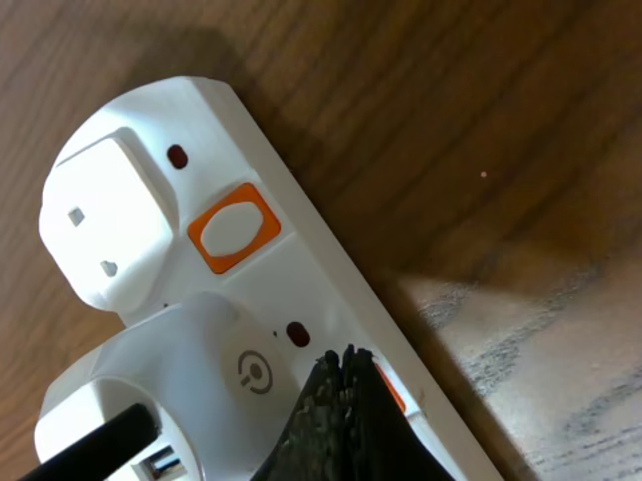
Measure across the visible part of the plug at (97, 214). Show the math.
Physical size ≈ 4.6 cm
Opposite edges: (66, 161), (147, 298)
Size in the image = √((147 - 66)² + (298 - 161)²) = 159 px
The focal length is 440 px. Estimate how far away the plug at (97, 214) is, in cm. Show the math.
Distance = focal length · physical size / size in the image = 440 · 4.6 / 159 = 12.7 cm
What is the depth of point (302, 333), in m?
0.111
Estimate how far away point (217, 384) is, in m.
0.086
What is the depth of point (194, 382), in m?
0.086
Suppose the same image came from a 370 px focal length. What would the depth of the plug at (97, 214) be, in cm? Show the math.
Distance = focal length · physical size / size in the image = 370 · 4.6 / 159 = 10.7 cm
